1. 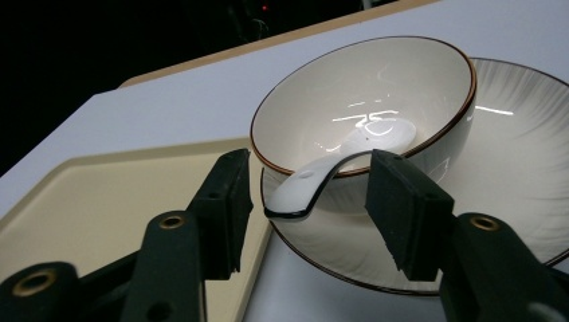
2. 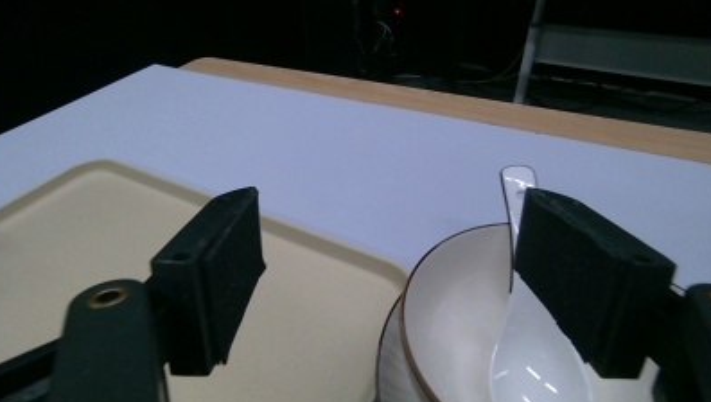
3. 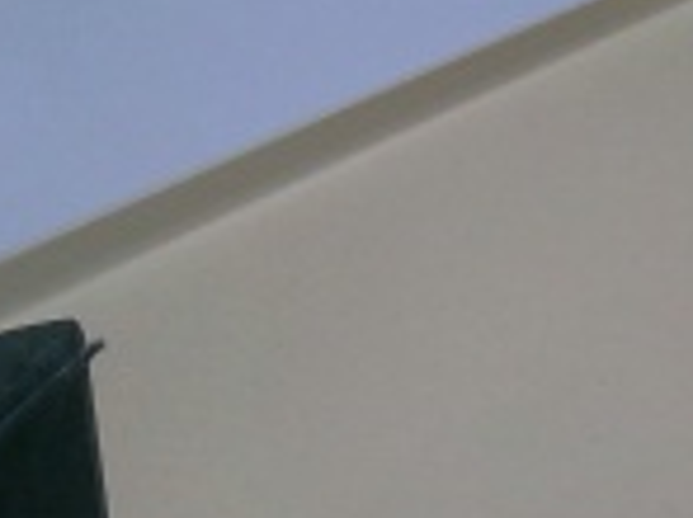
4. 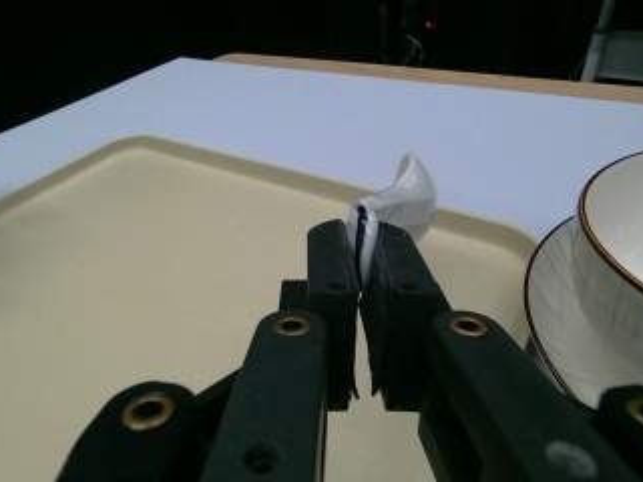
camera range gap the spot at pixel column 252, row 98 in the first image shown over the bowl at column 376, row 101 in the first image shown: 0.164 metres
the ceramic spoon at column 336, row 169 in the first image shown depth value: 0.105 metres
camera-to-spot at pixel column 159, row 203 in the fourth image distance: 0.324 metres
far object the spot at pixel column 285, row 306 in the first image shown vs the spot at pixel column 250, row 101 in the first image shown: the spot at pixel column 250, row 101 in the first image shown
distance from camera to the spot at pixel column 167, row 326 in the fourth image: 0.228 metres
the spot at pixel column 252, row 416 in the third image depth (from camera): 0.213 metres
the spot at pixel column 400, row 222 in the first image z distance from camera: 0.079 metres
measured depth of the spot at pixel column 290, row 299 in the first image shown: 0.163 metres
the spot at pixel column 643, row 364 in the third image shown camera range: 0.215 metres
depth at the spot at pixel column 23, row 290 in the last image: 0.265 metres
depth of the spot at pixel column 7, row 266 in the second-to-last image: 0.244 metres
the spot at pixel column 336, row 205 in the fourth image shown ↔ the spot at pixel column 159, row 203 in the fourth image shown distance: 0.134 metres
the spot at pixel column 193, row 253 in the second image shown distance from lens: 0.069 metres
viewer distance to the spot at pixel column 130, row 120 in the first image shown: 0.451 metres
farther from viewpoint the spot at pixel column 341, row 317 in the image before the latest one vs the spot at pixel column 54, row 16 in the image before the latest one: the spot at pixel column 54, row 16 in the image before the latest one
